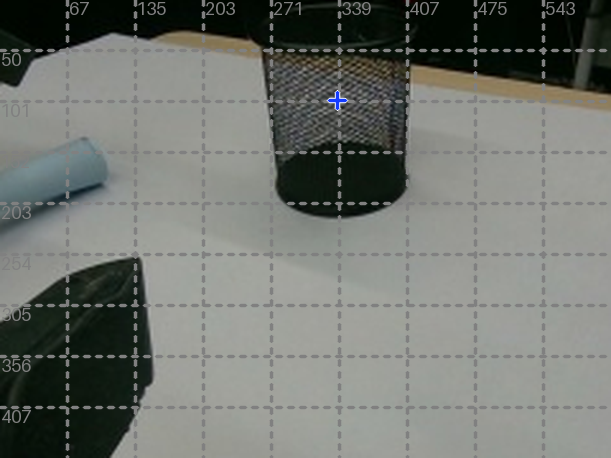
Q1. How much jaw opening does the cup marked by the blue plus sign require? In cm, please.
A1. 7.7 cm.

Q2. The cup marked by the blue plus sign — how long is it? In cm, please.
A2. 12.6 cm.

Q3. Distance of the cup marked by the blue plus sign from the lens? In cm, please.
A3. 28.0 cm.

